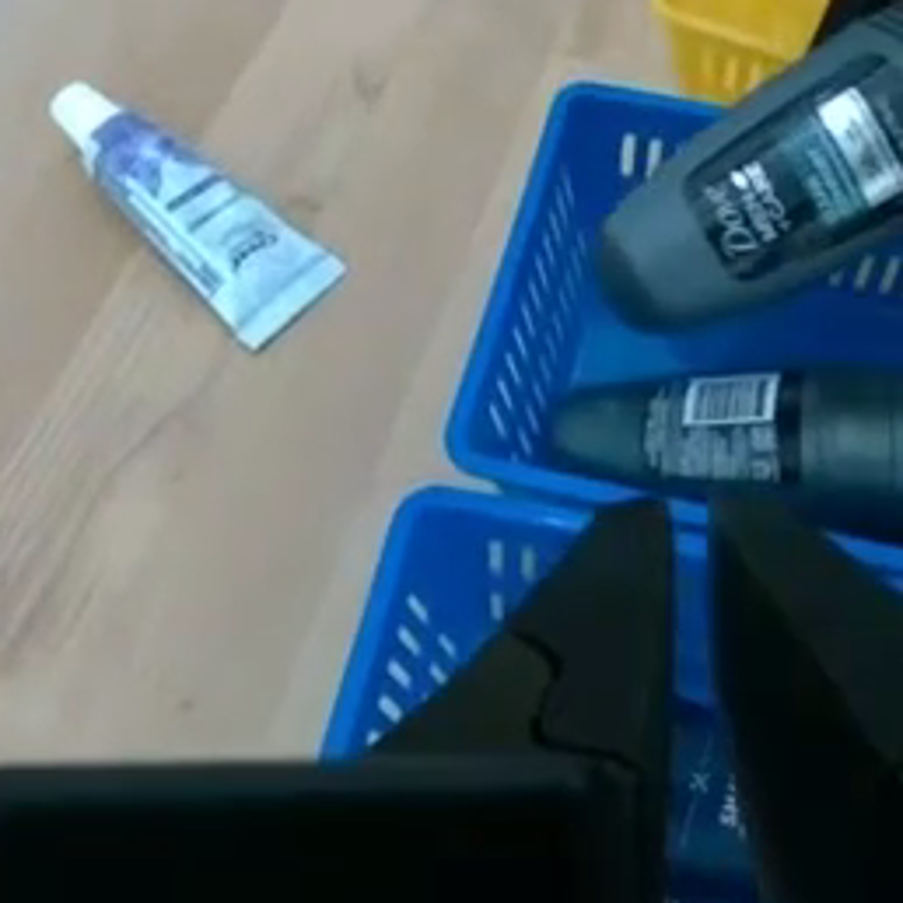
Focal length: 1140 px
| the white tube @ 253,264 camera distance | 32 cm |
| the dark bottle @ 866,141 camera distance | 23 cm |
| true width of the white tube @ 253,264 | 3 cm |
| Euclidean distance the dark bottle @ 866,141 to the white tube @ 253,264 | 18 cm |
